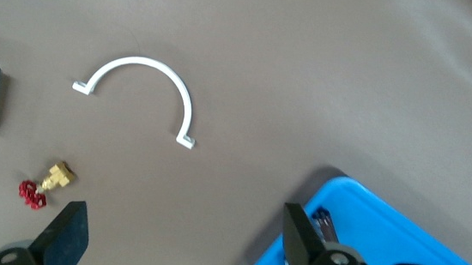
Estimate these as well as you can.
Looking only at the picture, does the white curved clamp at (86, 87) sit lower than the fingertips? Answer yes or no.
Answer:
No.
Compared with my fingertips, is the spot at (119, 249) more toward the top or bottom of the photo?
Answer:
Bottom.
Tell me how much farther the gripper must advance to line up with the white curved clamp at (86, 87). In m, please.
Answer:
About 0.328 m.
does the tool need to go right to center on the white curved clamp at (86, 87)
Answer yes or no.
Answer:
no
